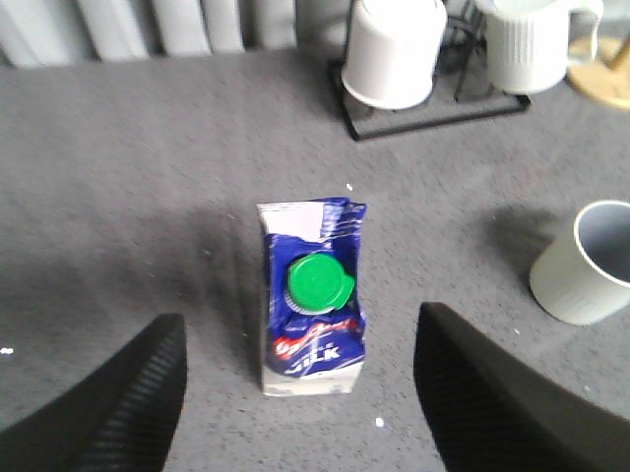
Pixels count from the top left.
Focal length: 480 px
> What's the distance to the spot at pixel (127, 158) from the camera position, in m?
Approximately 0.550 metres.
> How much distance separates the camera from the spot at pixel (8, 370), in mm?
Estimated at 426 millimetres.
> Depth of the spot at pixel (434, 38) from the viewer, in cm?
45.1 centimetres, roughly.
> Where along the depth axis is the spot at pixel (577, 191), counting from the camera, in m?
Somewhere near 0.539 metres.
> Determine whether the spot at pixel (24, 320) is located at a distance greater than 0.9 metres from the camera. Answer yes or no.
no
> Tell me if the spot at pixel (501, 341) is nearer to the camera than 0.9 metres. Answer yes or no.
yes
